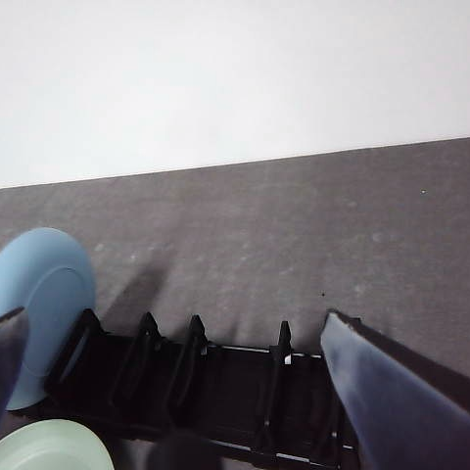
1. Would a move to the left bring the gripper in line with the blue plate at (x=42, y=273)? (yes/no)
Yes
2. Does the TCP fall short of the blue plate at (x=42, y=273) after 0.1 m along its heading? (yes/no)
Yes
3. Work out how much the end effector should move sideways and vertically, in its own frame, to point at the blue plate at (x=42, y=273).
Left 0.135 m; down 0.127 m
